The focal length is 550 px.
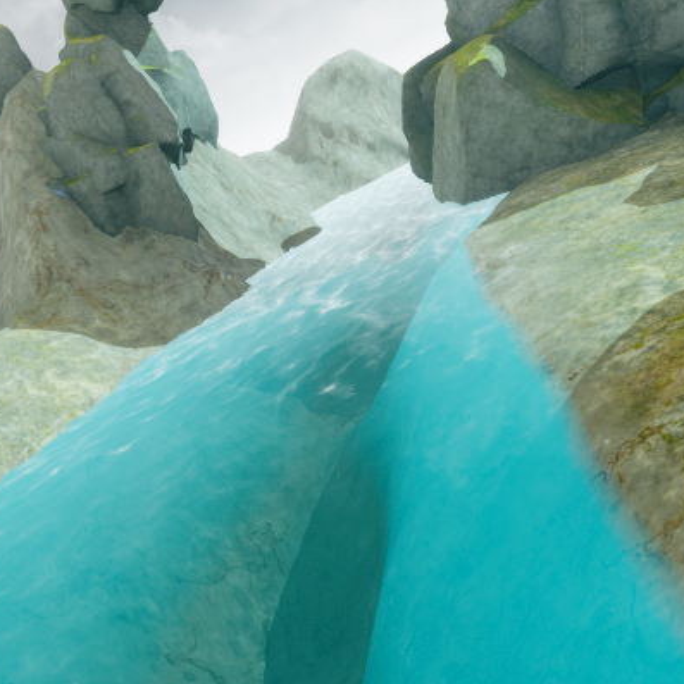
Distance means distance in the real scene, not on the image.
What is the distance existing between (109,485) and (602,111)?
21.8 m

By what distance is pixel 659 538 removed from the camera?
5404mm

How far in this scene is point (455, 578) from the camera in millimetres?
7641

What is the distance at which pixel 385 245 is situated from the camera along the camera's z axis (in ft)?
159

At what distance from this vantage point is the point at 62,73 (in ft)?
81.2

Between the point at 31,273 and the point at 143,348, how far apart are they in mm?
7396

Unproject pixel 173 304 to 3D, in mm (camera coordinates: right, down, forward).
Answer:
(-7746, -1747, 24571)

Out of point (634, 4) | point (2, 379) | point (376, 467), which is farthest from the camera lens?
point (634, 4)

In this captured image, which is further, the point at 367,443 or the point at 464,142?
the point at 464,142

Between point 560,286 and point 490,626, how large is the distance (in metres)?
6.71

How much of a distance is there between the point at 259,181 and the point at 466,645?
37.5 metres

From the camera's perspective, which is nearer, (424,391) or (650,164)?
(424,391)

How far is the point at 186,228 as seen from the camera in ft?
93.6

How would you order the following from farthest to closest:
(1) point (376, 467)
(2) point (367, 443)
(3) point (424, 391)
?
(2) point (367, 443) > (1) point (376, 467) > (3) point (424, 391)

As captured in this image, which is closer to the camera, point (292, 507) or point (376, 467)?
point (376, 467)

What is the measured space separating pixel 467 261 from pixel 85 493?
12.8 m

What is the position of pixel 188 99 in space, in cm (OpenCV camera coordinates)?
(-963, -1516, 3334)

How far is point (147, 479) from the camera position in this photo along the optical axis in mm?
16032

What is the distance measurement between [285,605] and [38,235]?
20.3 metres

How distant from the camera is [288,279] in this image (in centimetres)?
3023

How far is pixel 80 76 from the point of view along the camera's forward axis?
2524 cm

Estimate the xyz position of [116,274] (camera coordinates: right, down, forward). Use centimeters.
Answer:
(-1090, -325, 2570)

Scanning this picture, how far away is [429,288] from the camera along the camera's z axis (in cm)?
1687
